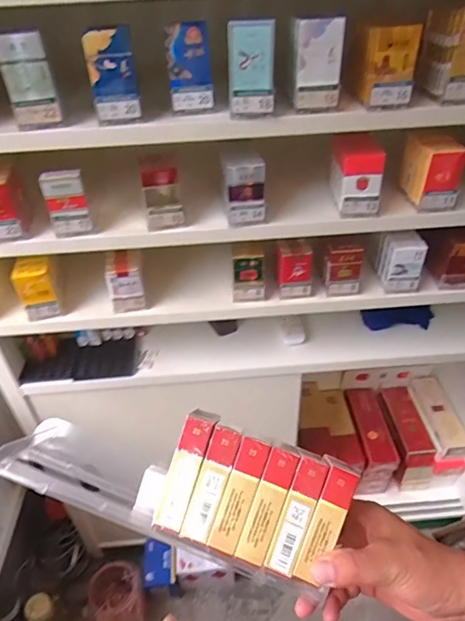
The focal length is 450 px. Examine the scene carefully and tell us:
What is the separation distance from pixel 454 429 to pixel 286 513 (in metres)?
1.23

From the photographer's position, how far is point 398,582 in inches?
13.12

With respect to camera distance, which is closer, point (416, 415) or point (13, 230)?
point (13, 230)

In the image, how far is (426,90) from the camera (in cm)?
67.3

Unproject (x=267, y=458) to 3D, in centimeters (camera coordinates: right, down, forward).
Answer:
(2.7, 11.6, 35.4)

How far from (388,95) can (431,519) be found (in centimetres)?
133.8

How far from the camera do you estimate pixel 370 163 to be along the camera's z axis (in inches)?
26.91

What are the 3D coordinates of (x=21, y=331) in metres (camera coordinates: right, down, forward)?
(-0.389, 0.038, 0.837)

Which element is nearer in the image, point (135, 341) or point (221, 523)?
point (221, 523)

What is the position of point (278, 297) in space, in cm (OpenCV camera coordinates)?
(8.6, -2.3, 84.6)

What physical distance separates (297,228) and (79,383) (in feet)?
1.74

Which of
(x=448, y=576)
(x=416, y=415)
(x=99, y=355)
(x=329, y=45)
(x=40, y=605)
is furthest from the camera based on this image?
(x=416, y=415)

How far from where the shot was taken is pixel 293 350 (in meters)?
0.98

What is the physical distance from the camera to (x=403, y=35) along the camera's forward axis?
57.9 cm

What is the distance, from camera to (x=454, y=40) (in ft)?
1.93

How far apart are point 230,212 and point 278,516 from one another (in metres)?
0.48

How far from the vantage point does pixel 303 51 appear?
23.15 inches

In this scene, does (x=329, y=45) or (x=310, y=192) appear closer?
(x=329, y=45)

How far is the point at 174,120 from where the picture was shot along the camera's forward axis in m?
0.62

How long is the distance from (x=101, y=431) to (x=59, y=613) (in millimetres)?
672

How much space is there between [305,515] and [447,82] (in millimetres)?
580

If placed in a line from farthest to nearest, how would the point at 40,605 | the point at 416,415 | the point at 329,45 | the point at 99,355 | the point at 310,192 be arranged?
1. the point at 416,415
2. the point at 40,605
3. the point at 99,355
4. the point at 310,192
5. the point at 329,45

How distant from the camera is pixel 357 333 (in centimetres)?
100.2
